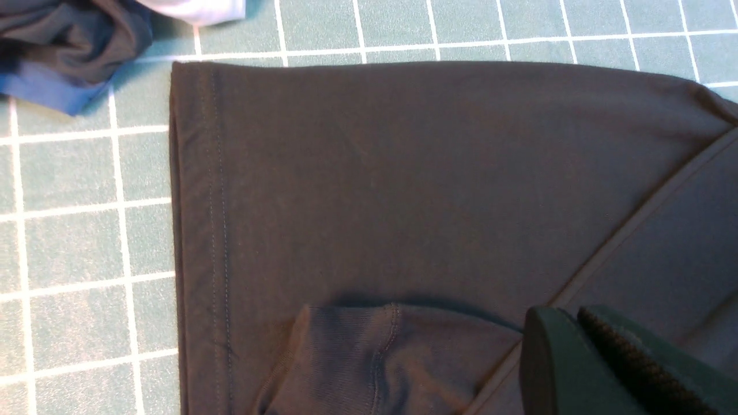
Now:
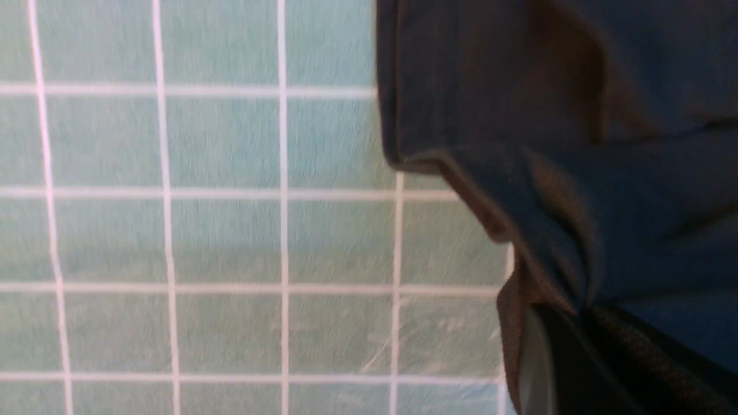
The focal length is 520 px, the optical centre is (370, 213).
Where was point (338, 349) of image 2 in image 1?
out of view
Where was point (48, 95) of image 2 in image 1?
out of view
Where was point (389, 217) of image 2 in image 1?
out of view
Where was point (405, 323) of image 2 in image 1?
out of view
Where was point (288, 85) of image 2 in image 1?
out of view
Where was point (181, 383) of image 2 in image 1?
out of view
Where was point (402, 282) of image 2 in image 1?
out of view
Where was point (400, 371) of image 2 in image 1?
out of view
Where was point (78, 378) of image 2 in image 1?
out of view
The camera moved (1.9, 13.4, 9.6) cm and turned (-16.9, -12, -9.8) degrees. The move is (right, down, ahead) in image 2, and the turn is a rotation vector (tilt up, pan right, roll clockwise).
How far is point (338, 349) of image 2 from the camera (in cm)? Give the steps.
Same point in image 1: out of view, so can't triangulate
Depth by eye ≈ 23.2 cm
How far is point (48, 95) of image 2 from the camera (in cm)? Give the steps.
Same point in image 1: out of view, so can't triangulate
Depth by eye ≈ 21.2 cm
